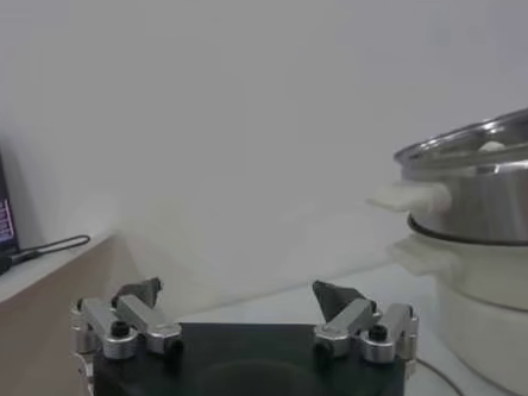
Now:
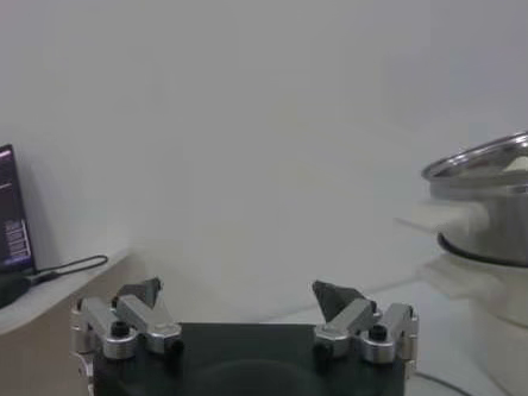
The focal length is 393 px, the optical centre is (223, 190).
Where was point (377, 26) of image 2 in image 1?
[360, 12]
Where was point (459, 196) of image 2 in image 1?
[426, 177]
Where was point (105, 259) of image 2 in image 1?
[87, 239]
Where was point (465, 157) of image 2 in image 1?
[436, 142]
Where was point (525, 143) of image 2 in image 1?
[493, 129]
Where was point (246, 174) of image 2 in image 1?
[229, 156]
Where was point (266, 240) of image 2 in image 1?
[248, 222]
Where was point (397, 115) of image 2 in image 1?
[377, 101]
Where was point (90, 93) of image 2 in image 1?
[74, 73]
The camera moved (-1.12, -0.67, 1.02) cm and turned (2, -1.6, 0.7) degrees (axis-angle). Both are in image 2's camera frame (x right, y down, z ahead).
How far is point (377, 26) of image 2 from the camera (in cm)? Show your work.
In image 1: (360, 12)
Lens distortion: small
With the camera's turn undone = (360, 12) rotated by (-2, 1.6, -0.7) degrees = (368, 25)
Parallax in x = 368 - 377 = -9 px, too small to triangulate
Estimated depth ≈ 66.2 cm
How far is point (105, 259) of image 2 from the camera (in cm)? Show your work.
In image 1: (87, 239)
Lens distortion: small
With the camera's turn undone = (87, 239) rotated by (-2, 1.6, -0.7) degrees = (99, 254)
Parallax in x = 99 - 105 = -6 px, too small to triangulate
Estimated depth ≈ 63.0 cm
